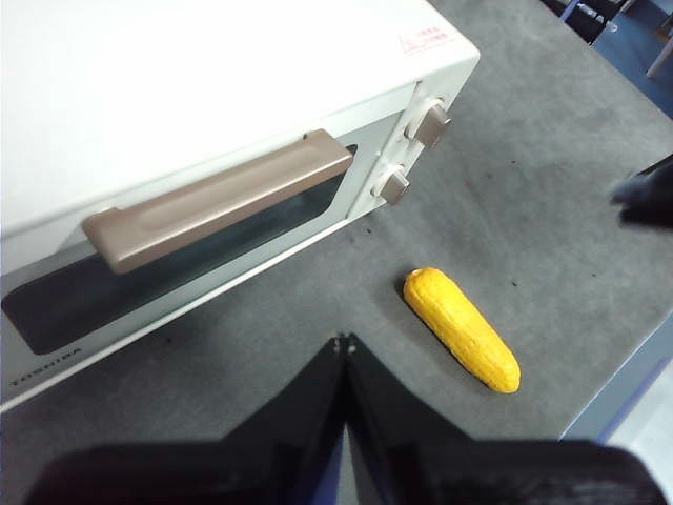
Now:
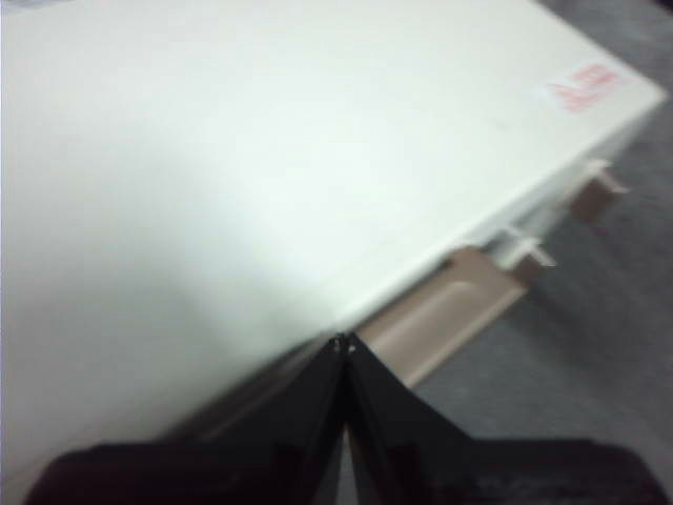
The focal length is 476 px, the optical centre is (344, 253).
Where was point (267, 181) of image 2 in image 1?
[183, 64]
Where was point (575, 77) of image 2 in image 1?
[418, 33]
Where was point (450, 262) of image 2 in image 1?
[307, 137]
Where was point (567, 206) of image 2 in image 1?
[414, 134]
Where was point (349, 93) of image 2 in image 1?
[250, 17]
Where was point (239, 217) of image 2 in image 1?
[161, 82]
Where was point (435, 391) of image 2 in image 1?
[319, 286]
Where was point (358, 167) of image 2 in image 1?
[249, 65]
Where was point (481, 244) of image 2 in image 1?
[335, 137]
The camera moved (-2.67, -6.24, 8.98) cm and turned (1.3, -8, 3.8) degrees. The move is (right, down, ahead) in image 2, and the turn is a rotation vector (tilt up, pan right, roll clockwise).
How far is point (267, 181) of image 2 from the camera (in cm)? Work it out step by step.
Match in image 1: (183, 64)
Lens distortion: small
Without the rotation = (183, 64) rotated by (-1.3, 8, -3.8) degrees = (244, 92)
Shift in y = 92 - 181 = -89 px
Pixels from centre = 92 - 253 = -161 px
Depth = (focal length × move down - pixels from centre × move ahead) / shift = (476 × (-6.24) - (-161) × 8.98) / (-89) = (-2970.24 - (-1445.78)) / (-89) = -1524.46 / (-89) = 17.1 cm
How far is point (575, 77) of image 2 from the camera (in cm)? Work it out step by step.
Match in image 1: (418, 33)
Lens distortion: small
Without the rotation = (418, 33) rotated by (-1.3, 8, -3.8) degrees = (472, 33)
Shift in x = 472 - 575 = -103 px
Pixels from centre = 472 - 344 = 128 px
Depth = (focal length × move right - pixels from centre × move ahead) / shift = (476 × (-2.67) - 128 × 8.98) / (-103) = (-1270.92 - 1149.44) / (-103) = -2420.36 / (-103) = 23.5 cm
